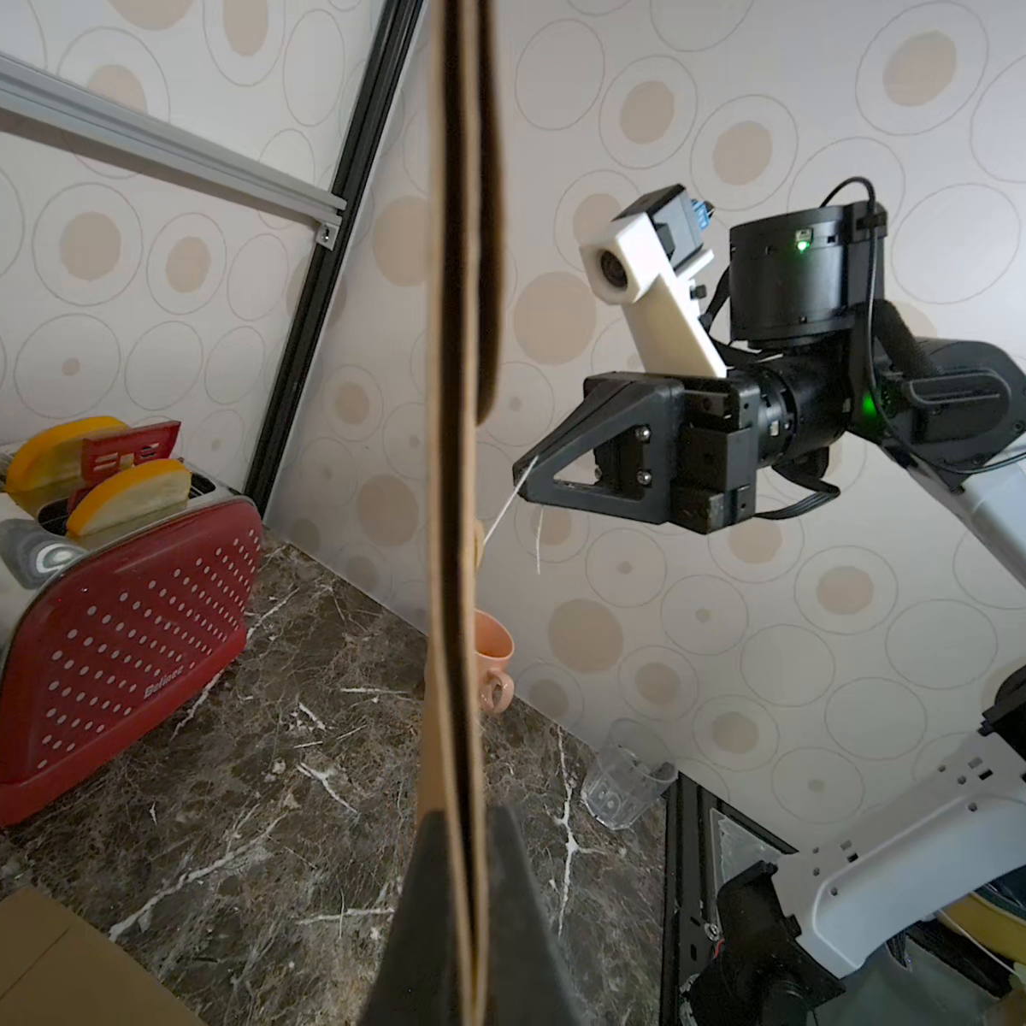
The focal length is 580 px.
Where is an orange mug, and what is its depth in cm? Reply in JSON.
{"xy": [492, 639], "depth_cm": 71.5}
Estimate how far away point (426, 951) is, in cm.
6.5
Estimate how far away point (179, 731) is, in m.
0.53
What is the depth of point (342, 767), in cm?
56.9
